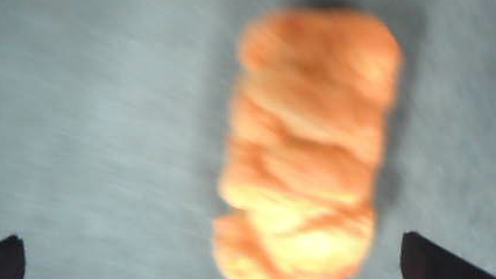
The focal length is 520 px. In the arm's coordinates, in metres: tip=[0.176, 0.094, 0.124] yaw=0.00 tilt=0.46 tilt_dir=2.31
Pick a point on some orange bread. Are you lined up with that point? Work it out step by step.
Orange bread: at (307, 156)
Where the gripper would land: (272, 200)
Offset right in the image ≈ 0.012 m
Offset up in the image ≈ 0.016 m
Image right, in the arm's axes = (cos(yaw), sin(yaw)) = (cos(0.00), sin(0.00)) = (1.000, 0.000)
Image up, in the arm's axes = (-sin(yaw), cos(yaw)) = (0.000, 1.000)
Move = offset right * image right + offset up * image up = 0.012 * (1.000, 0.000) + 0.016 * (0.000, 1.000) = (0.012, 0.016) m
Target = tip + move = (0.176, 0.094) + (0.012, 0.016) = (0.188, 0.110) m
Length of the move = sqrt(0.012^2 + 0.016^2) = 0.02000 m
Lined up (within 0.02 m)? 0.02000 >= 0.02, so no
